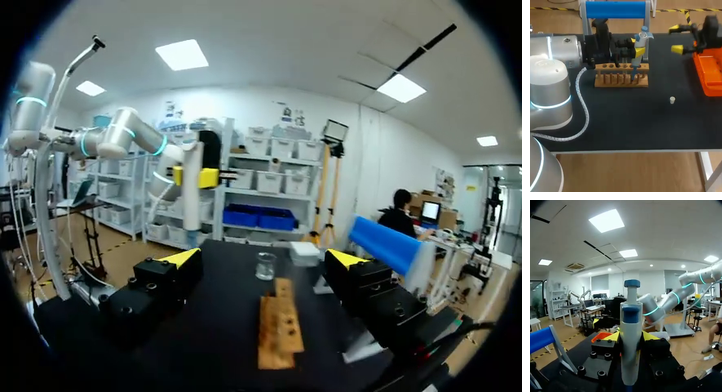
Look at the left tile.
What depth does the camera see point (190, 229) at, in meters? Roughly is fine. 0.22 meters
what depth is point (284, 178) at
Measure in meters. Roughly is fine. 2.04 meters
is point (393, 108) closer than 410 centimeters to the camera yes
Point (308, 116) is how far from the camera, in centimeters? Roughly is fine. 245 centimeters
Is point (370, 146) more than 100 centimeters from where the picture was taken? yes
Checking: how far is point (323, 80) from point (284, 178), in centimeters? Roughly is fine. 159 centimeters
